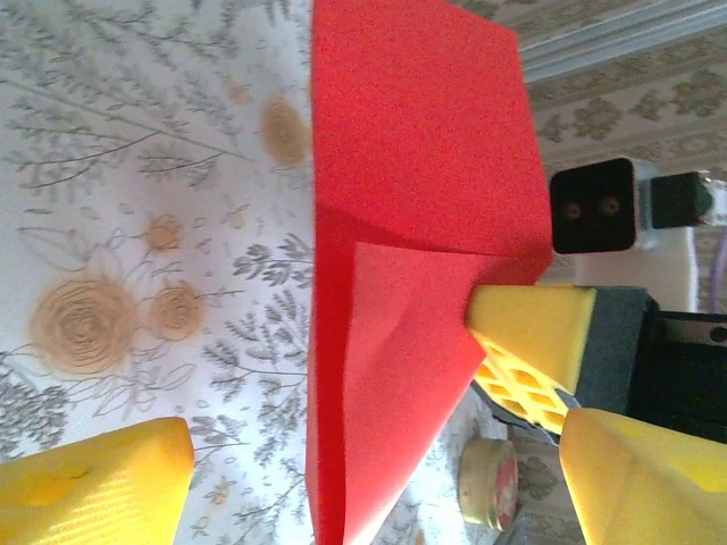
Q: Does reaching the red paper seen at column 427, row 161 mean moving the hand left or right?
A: right
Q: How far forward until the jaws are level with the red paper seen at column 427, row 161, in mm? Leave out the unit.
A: 75
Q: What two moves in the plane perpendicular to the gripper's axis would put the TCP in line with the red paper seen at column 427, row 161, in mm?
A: 17 to the right, 42 up
